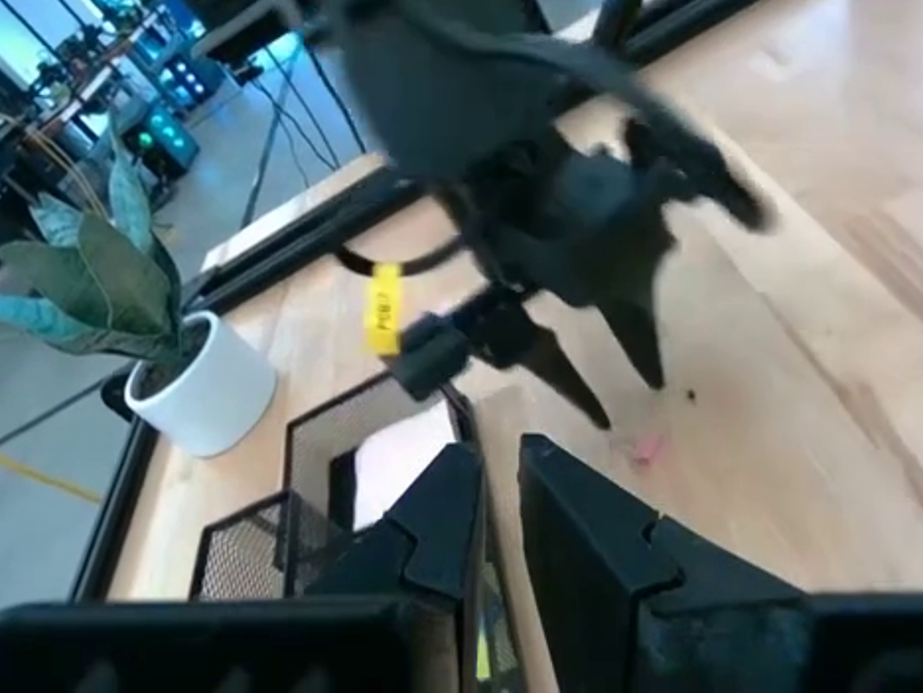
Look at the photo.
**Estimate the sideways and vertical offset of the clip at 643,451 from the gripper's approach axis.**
Move the gripper 93 millimeters right and 102 millimeters down.

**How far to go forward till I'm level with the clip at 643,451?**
That'd be 184 millimeters.

